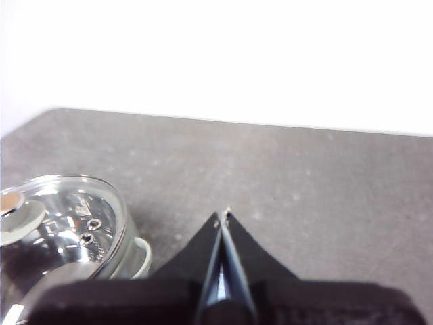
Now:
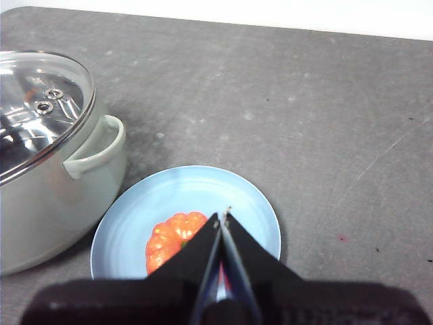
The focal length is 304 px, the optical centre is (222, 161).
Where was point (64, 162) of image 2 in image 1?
hidden
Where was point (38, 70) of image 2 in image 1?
[78, 191]
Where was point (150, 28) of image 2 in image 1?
[168, 128]
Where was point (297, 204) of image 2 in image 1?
hidden
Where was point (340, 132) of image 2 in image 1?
[343, 232]
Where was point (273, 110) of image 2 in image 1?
[280, 209]
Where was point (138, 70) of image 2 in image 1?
[158, 170]
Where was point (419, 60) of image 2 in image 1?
[411, 156]
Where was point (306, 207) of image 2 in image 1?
hidden
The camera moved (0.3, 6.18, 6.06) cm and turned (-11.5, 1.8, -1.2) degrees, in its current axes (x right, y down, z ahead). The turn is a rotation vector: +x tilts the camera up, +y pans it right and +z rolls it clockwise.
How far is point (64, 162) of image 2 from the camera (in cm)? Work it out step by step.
Same point in image 1: hidden, so can't triangulate
Depth ≈ 27.4 cm
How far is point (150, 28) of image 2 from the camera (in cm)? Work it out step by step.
Same point in image 1: (168, 128)
Lens distortion: small
Without the rotation = (168, 128) rotated by (11.5, -1.8, 1.2) degrees = (157, 62)
Shift in y = 62 − 28 = 34 px
Pixels from centre = 62 − 161 = -99 px
Depth = (focal length × move down − pixels from centre × move ahead) / shift = (304 × 6.18 − (-99) × 6.06) / 34 = (1878.72 − (-599.94)) / 34 = 2478.66 / 34 = 72.9 cm
